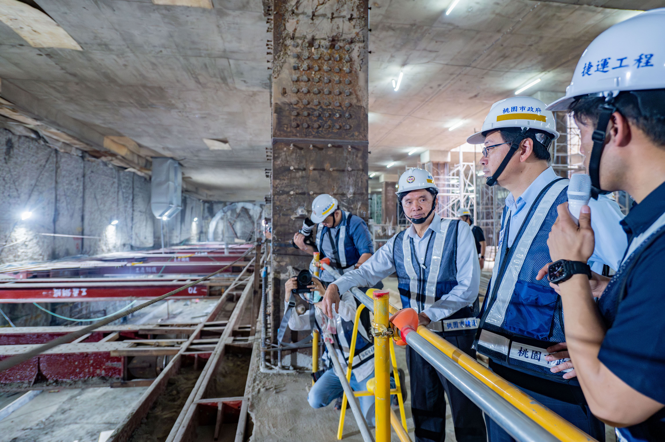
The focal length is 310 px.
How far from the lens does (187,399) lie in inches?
151

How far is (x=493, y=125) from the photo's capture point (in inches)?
66.1

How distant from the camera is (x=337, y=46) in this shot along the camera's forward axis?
4195 millimetres

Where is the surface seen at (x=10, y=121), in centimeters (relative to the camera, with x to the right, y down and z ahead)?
(-1009, -311, 968)

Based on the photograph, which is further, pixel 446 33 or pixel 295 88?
pixel 446 33

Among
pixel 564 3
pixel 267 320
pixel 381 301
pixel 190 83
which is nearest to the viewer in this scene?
pixel 381 301

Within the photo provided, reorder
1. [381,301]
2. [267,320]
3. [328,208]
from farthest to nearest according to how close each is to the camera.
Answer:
[267,320] > [328,208] > [381,301]

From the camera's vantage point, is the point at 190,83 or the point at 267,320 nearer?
the point at 267,320

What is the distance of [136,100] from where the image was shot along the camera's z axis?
9602 millimetres

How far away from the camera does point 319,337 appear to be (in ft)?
13.0

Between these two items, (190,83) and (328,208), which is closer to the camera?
(328,208)

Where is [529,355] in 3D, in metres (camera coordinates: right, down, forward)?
(0.86, 0.59, 1.35)

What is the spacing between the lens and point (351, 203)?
164 inches

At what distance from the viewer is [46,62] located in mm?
7484

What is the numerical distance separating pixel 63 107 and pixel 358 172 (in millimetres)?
11405

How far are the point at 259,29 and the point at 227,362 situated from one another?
621 cm

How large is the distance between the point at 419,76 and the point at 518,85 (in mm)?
3336

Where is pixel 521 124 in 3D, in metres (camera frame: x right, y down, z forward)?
(0.98, -0.50, 1.61)

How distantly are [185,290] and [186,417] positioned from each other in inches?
184

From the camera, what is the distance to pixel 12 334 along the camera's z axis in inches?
199

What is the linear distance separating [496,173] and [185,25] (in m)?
6.89

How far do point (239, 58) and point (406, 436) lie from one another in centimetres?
791

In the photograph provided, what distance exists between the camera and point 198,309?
445 inches
